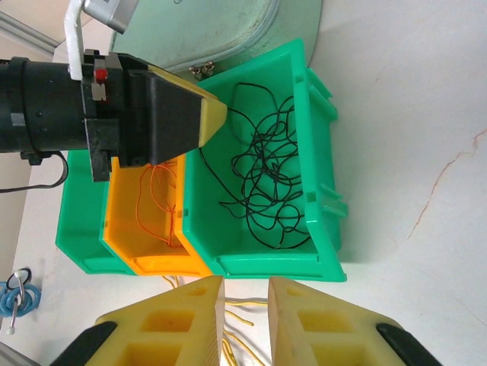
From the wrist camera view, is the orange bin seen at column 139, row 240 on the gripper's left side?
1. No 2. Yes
2.
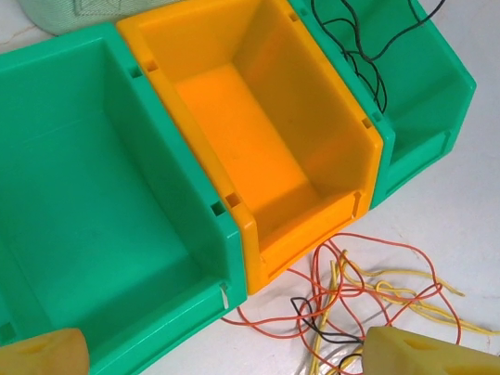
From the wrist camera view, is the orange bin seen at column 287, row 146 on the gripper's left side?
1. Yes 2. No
2.
